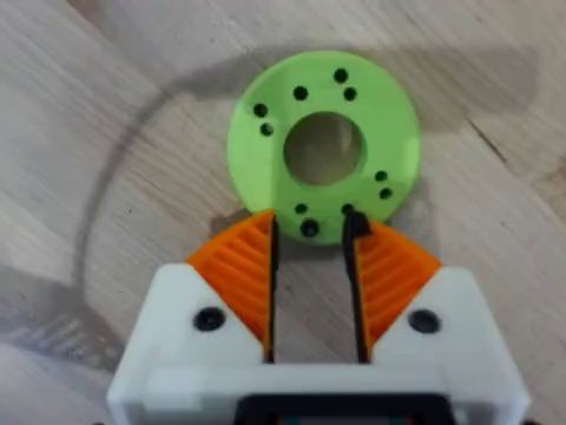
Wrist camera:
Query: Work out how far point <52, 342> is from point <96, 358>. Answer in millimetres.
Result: Straight line: 24mm.
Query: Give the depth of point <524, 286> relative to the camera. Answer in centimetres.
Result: About 22.9cm from the camera.
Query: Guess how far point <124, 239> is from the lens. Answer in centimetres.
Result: I'd say 22.4cm.
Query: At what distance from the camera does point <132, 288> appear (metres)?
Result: Its depth is about 0.231m.
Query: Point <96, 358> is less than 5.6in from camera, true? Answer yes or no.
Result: no
